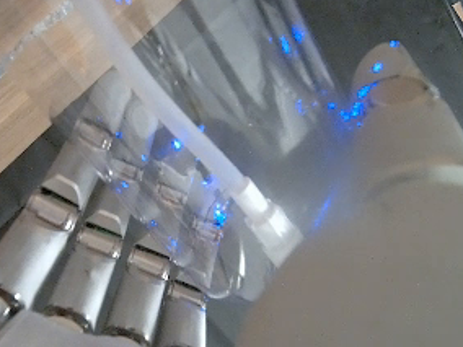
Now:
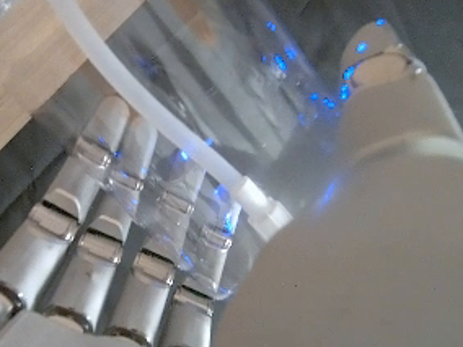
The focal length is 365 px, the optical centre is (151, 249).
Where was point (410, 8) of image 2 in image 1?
[343, 68]
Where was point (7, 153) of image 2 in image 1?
out of view
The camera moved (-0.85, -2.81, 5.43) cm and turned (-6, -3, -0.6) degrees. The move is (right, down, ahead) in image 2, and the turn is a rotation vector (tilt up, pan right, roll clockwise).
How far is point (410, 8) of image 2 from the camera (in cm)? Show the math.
Same point in image 1: (343, 68)
Lens distortion: small, but non-square pixels can throw off triangulation
Depth ≈ 58.5 cm
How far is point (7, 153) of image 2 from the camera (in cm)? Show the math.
Same point in image 1: out of view, so can't triangulate
Depth ≈ 43.2 cm
